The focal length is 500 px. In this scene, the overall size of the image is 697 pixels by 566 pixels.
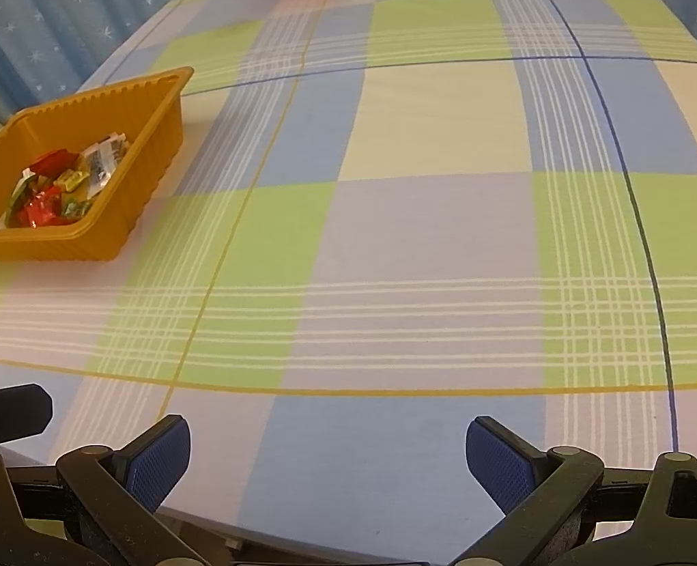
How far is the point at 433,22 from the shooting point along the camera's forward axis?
1.718ft

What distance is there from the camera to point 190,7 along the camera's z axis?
29.61 inches

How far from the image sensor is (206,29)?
655 mm

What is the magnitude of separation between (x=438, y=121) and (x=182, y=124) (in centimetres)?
24.0

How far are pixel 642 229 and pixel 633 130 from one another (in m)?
0.11

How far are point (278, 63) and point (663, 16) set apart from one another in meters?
0.47

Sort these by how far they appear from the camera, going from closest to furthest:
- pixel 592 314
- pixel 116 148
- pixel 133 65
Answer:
1. pixel 592 314
2. pixel 116 148
3. pixel 133 65

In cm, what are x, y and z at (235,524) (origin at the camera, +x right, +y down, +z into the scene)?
(-5.8, 12.6, 24.1)

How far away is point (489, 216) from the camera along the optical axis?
1.091ft

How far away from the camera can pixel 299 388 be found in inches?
11.17

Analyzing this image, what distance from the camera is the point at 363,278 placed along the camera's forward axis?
0.32 m

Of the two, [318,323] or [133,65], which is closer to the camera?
[318,323]

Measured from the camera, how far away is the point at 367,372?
281 millimetres

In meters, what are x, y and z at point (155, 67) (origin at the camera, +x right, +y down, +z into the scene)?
(-0.257, -0.292, 0.609)

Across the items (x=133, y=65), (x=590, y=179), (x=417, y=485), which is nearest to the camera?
(x=417, y=485)

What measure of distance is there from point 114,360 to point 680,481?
335 mm

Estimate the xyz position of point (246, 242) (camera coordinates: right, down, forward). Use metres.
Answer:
(-0.074, -0.030, 0.366)

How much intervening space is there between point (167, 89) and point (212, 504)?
0.38 m

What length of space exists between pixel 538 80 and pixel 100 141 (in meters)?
0.44

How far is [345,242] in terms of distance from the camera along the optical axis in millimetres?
344

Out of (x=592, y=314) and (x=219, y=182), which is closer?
(x=592, y=314)

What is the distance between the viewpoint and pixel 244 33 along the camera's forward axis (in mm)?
608

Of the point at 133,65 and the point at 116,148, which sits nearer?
the point at 116,148
